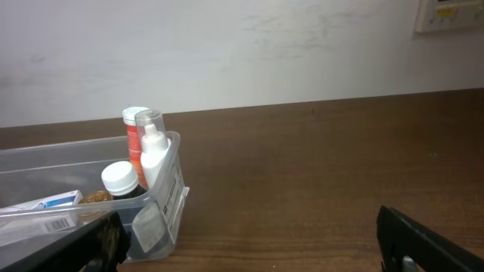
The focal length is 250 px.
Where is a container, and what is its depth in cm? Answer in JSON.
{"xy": [48, 172], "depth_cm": 33.9}
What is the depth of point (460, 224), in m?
0.27
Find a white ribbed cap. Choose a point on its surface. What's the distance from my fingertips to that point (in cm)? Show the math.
Where the fingertips would meet: at (239, 225), depth ~ 9.5 cm
White ribbed cap: at (118, 174), depth ~ 22.8 cm
Ahead = object depth - fingertip depth = 22.8 - 9.5 = 13.3 cm
Right of the fingertips ~ -11.3 cm
Down from the fingertips ~ 0.2 cm
Straight-line distance = sqrt(ahead**2 + right**2 + down**2) = sqrt(13.3**2 + (-11.3)**2 + 0.2**2) = 17.5 cm
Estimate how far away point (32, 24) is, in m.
0.56
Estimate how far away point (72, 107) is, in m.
0.66
